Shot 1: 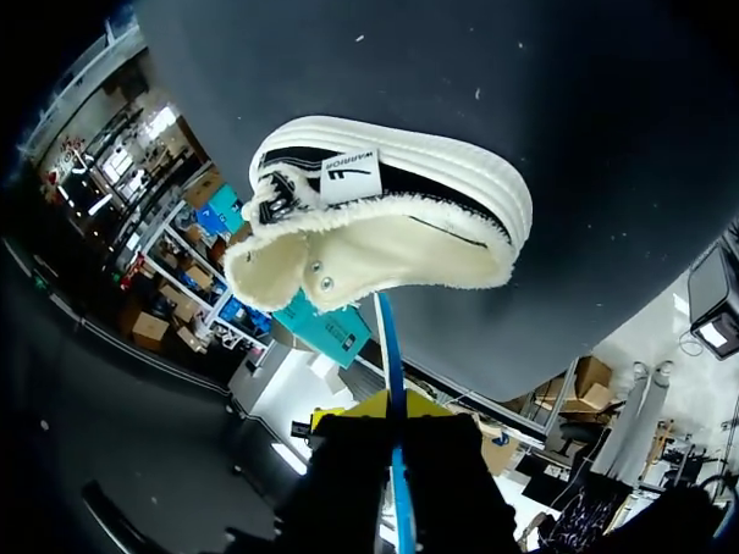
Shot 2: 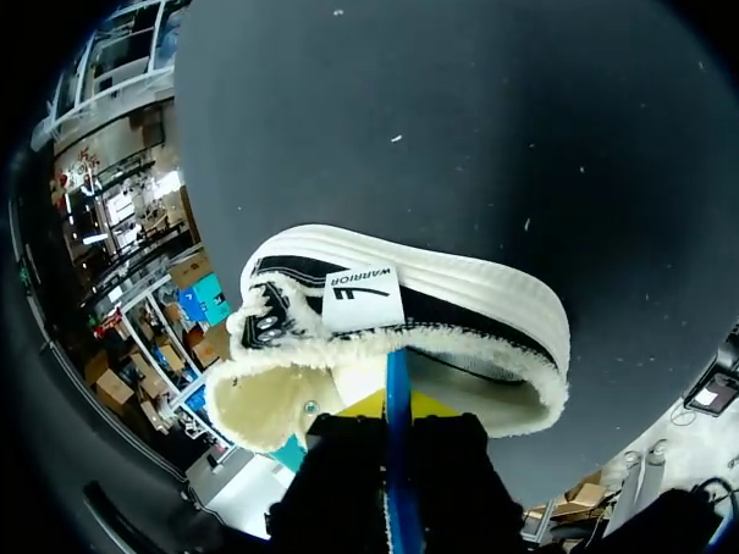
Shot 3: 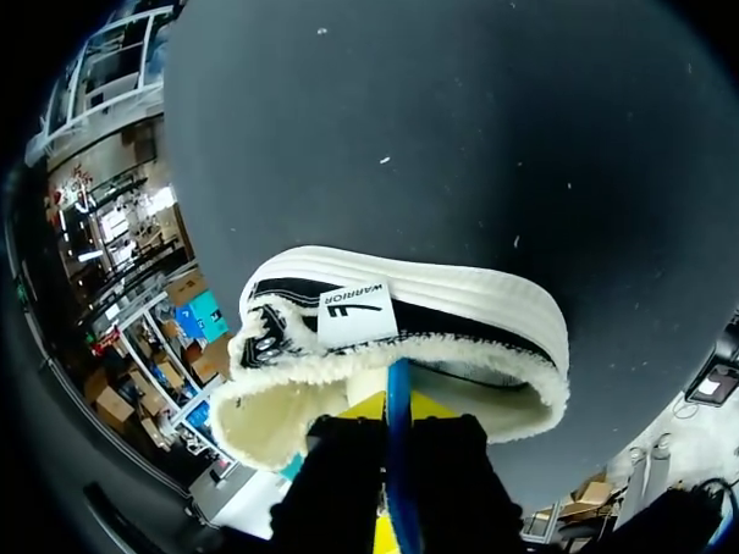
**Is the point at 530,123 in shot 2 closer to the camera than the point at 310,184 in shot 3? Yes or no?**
yes

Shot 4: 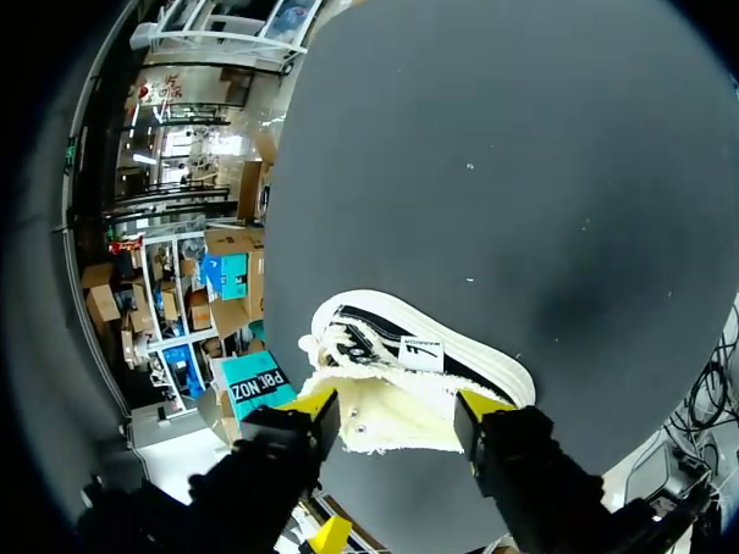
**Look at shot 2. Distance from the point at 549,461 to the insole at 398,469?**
8.4 in

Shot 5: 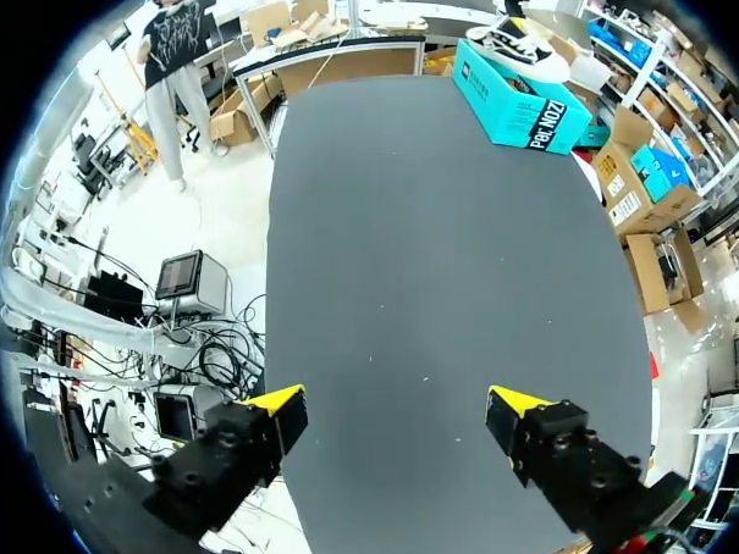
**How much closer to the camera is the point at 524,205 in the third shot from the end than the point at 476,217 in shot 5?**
11.4 in

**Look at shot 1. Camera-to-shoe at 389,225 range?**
7.5 in

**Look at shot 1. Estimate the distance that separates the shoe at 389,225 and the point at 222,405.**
181.2 in

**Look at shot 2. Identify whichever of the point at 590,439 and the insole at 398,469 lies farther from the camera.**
the point at 590,439

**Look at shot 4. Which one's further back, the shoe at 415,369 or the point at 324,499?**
the point at 324,499

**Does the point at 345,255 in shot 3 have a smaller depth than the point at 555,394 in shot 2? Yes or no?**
no

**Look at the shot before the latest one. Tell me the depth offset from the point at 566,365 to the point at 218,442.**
92.1 in

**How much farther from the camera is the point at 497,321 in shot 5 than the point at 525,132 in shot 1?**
9.0 in

